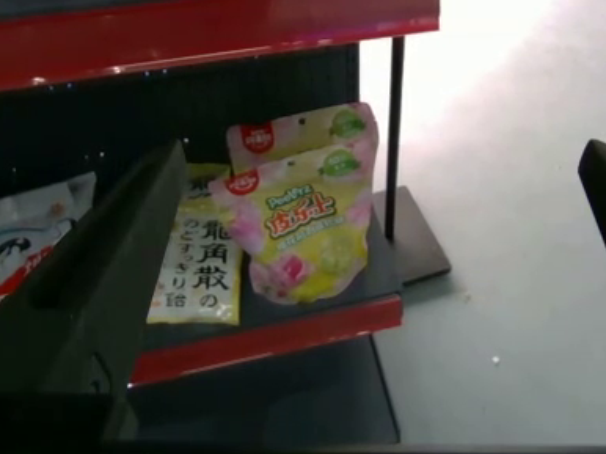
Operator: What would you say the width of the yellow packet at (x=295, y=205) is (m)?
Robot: 0.159
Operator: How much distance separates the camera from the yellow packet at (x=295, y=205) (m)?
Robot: 0.583
